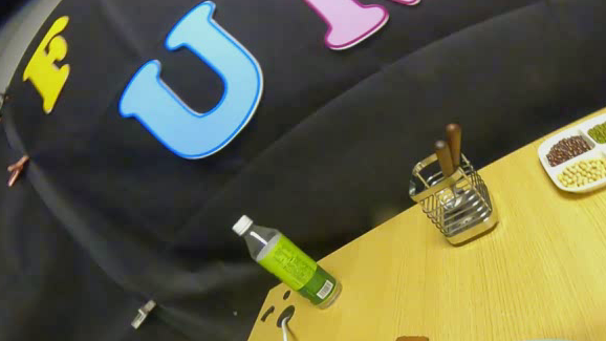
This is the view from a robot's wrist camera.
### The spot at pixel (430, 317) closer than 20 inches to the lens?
Yes.

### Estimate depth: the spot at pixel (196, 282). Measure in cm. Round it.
91 centimeters.

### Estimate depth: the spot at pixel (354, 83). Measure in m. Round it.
0.58 meters.

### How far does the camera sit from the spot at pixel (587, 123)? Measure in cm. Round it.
36 centimeters.

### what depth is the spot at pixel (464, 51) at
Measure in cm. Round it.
49 centimeters.

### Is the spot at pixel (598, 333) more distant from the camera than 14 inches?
No.

